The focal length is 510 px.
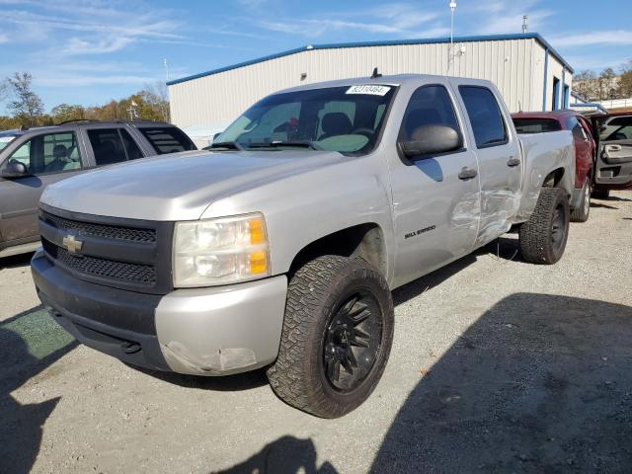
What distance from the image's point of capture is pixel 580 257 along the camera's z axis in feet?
19.9

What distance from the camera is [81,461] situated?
2.60m

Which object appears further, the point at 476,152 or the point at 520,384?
the point at 476,152

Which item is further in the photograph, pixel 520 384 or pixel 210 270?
pixel 520 384

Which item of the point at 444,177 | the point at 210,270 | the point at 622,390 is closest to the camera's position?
the point at 210,270

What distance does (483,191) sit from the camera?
4176 mm

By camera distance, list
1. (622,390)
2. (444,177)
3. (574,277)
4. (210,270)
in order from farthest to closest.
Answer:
(574,277) → (444,177) → (622,390) → (210,270)

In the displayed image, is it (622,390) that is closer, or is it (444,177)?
(622,390)

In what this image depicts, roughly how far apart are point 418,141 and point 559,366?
5.68ft

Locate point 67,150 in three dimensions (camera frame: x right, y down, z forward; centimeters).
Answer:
(-325, -113, 673)

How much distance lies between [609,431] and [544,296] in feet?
7.08

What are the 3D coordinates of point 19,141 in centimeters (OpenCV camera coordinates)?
(-366, -117, 634)

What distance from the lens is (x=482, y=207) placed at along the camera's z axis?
13.8 feet

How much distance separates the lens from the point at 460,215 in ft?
12.8

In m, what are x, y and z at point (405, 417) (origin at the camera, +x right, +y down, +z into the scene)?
(0.50, 1.00, 2.85)

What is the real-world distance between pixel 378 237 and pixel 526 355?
4.51 ft

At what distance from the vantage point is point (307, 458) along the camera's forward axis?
254 centimetres

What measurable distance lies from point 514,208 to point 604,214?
17.6 ft

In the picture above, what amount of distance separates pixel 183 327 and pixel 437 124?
7.75ft

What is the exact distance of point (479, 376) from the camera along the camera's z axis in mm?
3252

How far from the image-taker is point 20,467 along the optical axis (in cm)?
256

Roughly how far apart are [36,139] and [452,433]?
615cm

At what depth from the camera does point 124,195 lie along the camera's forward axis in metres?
2.55
